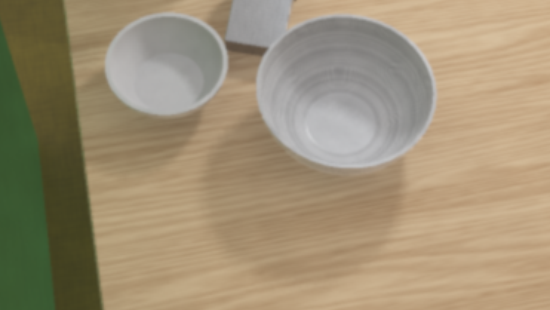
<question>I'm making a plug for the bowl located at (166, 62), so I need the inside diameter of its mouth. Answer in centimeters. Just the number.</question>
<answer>11</answer>
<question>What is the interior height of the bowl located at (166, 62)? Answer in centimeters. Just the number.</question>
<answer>3</answer>
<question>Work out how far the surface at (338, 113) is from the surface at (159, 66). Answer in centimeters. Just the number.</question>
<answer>18</answer>
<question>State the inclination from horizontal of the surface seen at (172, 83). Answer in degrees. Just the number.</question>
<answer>0</answer>
